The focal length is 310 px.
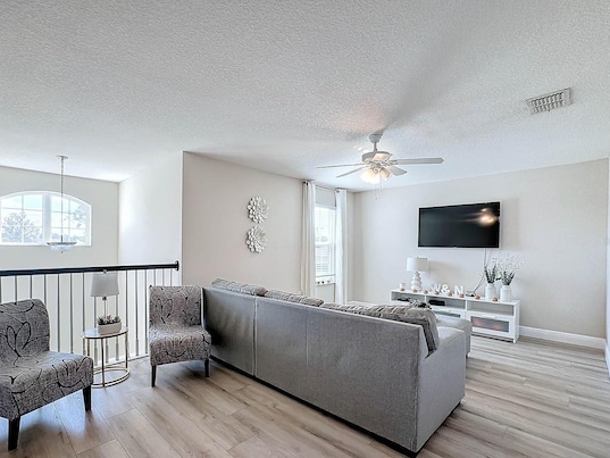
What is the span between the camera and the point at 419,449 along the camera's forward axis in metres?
2.03

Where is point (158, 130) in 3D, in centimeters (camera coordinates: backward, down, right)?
(-315, -101, -152)

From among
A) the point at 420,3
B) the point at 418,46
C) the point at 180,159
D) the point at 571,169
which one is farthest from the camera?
the point at 571,169

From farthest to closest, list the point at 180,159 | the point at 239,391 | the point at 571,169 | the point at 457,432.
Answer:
the point at 571,169, the point at 180,159, the point at 239,391, the point at 457,432

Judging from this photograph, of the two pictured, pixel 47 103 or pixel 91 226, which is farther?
pixel 91 226

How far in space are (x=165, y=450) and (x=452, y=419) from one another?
7.02ft

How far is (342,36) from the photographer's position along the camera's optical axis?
1.84 metres

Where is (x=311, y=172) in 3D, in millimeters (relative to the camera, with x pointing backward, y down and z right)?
(-5086, -906, 90)

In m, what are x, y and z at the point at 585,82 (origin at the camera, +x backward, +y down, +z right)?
(-2.41, -1.04, 1.98)

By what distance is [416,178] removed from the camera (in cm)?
567

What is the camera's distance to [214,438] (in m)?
2.08

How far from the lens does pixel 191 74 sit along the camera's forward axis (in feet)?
7.08

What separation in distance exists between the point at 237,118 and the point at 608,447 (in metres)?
3.75

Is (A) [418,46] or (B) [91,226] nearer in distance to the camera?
(A) [418,46]

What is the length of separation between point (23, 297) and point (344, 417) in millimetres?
5028

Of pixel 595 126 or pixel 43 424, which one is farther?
pixel 595 126

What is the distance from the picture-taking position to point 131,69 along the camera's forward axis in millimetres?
2071

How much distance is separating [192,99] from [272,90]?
669 mm

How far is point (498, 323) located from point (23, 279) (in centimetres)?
734

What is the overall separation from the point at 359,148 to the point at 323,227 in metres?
2.81

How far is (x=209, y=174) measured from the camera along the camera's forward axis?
4.20m

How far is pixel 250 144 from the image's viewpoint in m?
3.70

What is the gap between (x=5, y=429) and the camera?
81.1 inches
